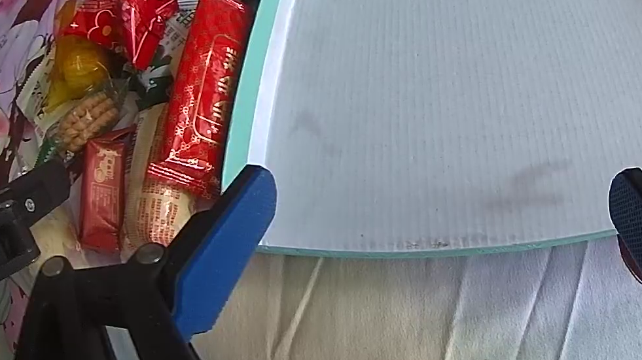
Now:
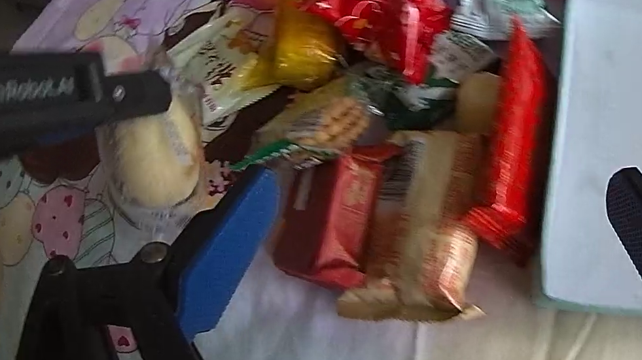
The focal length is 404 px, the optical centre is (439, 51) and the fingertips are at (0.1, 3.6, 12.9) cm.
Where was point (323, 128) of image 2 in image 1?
[71, 125]
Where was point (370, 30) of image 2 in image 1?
[115, 33]
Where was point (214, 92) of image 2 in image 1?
[39, 121]
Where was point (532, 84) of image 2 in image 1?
[215, 41]
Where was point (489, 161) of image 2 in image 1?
[169, 121]
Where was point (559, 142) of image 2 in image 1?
[259, 90]
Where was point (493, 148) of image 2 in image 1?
[172, 109]
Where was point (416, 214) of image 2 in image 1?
[133, 179]
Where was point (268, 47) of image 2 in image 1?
[60, 72]
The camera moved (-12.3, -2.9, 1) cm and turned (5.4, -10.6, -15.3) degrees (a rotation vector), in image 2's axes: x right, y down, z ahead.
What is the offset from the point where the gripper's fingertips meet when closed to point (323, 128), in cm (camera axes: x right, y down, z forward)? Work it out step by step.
Same point in image 1: (71, 125)
Lens distortion: too large to triangulate
Depth ≈ 16.5 cm
Right of the camera ≈ -4.9 cm
Down from the camera ≈ 3.3 cm
Offset = (right, down, depth) - fingertips = (-4.9, 3.3, 16.5) - (0.1, 3.6, 12.9) = (-5.0, -0.3, 3.6) cm
Is that point where the fingertips would close? no
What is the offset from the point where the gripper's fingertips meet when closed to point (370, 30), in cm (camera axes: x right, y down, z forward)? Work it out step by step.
Same point in image 1: (115, 33)
Lens distortion: too large to triangulate
Depth ≈ 22.4 cm
Right of the camera = (x - centre x) * depth / focal length = (370 - 439) * 22.4 / 404 = -3.8 cm
Down from the camera = (y - centre y) * depth / focal length = (30 - 51) * 22.4 / 404 = -1.2 cm
Offset = (right, down, depth) - fingertips = (-3.8, -1.2, 22.4) - (0.1, 3.6, 12.9) = (-3.9, -4.8, 9.5) cm
Is that point where the fingertips would close? no
